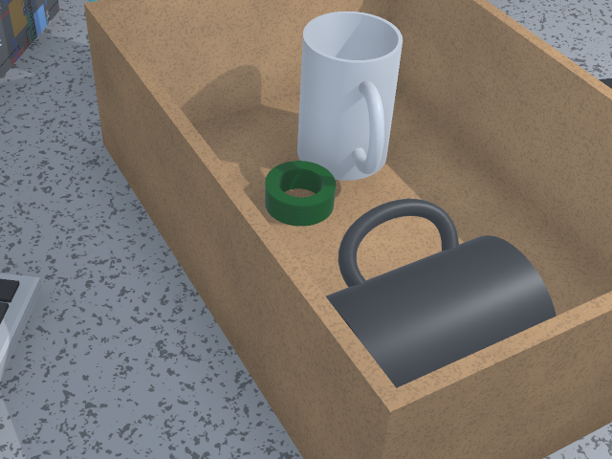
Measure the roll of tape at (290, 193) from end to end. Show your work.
Actual span ≈ 4.8 cm
Opposite edges: (265, 193), (334, 193)
Span in pixels = 334 - 265 = 69 px
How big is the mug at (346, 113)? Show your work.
Actual span ≈ 12.3 cm
Opposite edges: (341, 180), (355, 11)
Span in pixels = √((355 - 341)² + (180 - 11)²) = 170 px
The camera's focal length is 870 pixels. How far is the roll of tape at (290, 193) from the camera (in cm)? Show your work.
Distance = focal length × actual span / span in pixels = 870 × 4.8 / 69 = 60.5 cm
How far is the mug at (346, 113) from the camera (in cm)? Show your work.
Distance = focal length × actual span / span in pixels = 870 × 12.3 / 170 = 62.9 cm
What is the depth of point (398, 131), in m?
0.704
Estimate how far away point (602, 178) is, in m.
0.567
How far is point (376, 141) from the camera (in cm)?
58.7
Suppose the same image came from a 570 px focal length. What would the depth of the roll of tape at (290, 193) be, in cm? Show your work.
Distance = focal length × actual span / span in pixels = 570 × 4.8 / 69 = 39.7 cm
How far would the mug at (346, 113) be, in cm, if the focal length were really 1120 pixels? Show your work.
Distance = focal length × actual span / span in pixels = 1120 × 12.3 / 170 = 81.0 cm
